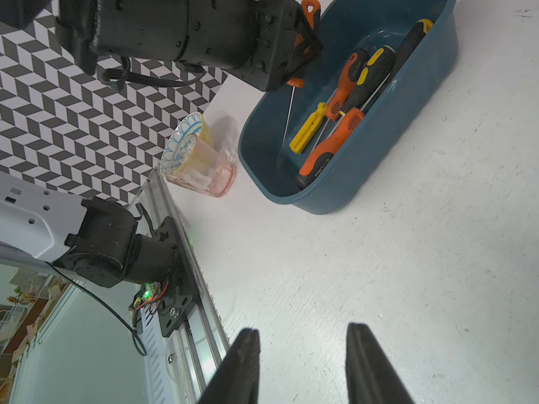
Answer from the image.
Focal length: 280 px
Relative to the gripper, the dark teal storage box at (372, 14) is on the right.
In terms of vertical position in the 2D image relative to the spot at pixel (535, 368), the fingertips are further up.
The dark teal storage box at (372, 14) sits 34cm from the camera.
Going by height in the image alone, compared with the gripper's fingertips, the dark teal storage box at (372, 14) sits higher.
